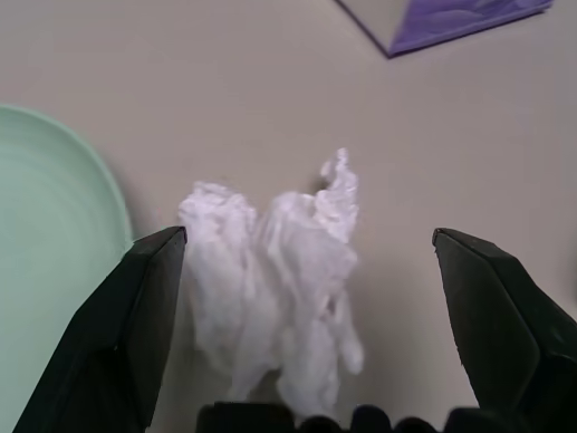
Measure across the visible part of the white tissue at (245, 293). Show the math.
True span ≈ 5.8 cm
Opposite edges: (190, 301), (345, 281)
Span in pixels = √((345 − 190)² + (301 − 281)²) = 156 px
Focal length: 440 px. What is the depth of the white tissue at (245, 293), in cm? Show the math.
Distance = focal length × true span ÷ span in pixels = 440 × 5.8 ÷ 156 = 16.4 cm
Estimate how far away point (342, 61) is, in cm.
25.5
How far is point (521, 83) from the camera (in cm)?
24.2
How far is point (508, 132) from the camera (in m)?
0.22
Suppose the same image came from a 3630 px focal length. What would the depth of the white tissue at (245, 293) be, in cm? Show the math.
Distance = focal length × true span ÷ span in pixels = 3630 × 5.8 ÷ 156 = 135.0 cm
